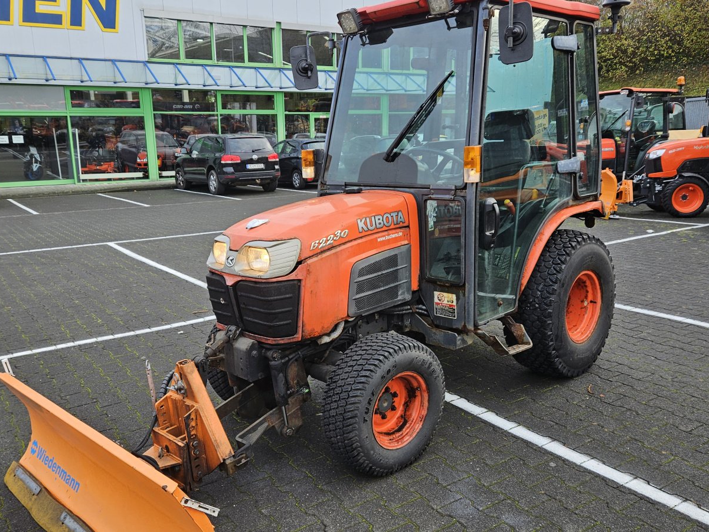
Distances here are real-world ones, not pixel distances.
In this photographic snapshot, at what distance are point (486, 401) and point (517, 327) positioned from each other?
1.83 feet

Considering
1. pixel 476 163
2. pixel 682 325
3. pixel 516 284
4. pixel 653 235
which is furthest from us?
pixel 653 235

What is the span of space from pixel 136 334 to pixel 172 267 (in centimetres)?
286

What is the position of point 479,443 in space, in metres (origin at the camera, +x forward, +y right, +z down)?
(3.77, 0.76, 1.07)

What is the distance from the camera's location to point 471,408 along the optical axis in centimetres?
420

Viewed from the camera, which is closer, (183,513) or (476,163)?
(183,513)

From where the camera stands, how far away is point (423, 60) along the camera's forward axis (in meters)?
3.79

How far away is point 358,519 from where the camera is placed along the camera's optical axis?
3.08 m

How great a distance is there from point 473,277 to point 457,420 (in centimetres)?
98

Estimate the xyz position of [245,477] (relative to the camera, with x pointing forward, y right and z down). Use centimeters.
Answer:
(348, -61, 119)

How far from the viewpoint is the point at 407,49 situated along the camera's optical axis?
3.85 meters

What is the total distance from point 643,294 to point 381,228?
178 inches

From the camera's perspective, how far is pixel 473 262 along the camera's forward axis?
3.74m

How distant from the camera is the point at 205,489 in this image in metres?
3.36

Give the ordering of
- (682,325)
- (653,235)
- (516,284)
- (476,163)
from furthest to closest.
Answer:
1. (653,235)
2. (682,325)
3. (516,284)
4. (476,163)

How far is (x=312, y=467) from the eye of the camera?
356cm

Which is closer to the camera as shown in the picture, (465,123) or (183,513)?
(183,513)

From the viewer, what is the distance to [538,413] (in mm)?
4097

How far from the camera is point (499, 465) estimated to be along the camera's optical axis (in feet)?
11.6

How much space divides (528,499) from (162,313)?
14.6 ft

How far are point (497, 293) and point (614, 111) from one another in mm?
11303

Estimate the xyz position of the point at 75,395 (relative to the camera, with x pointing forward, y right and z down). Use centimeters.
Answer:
(458, -206, 95)
